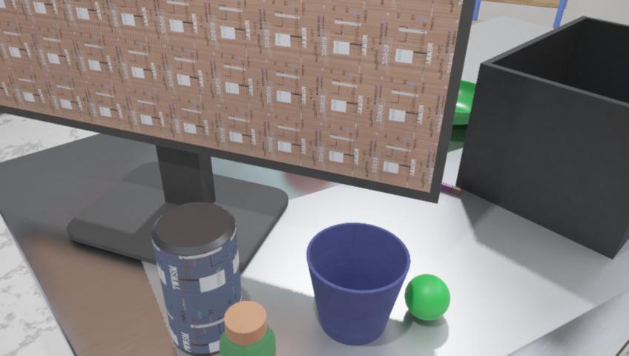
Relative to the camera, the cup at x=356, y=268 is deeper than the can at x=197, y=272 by one hundred three millimetres.
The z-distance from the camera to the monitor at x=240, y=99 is four hundred eighty-seven millimetres.
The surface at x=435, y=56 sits four hundred two millimetres from the camera.
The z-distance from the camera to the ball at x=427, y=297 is four hundred fifty-five millimetres.
